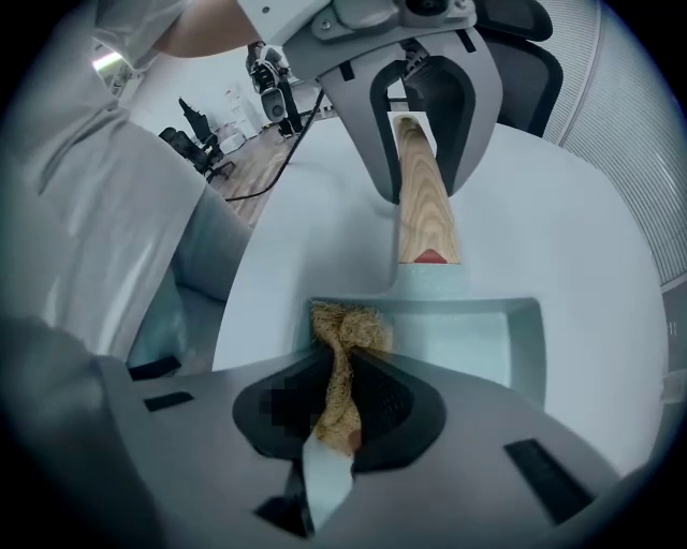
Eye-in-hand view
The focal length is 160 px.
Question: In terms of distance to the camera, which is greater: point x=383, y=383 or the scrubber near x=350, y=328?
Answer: the scrubber near x=350, y=328

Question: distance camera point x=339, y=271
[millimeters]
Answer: 144 mm

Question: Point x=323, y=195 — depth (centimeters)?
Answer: 18.9 cm

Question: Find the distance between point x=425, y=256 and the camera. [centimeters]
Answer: 9.3 cm

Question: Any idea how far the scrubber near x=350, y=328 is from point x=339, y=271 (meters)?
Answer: 0.053 m

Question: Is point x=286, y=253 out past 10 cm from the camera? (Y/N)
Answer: Y

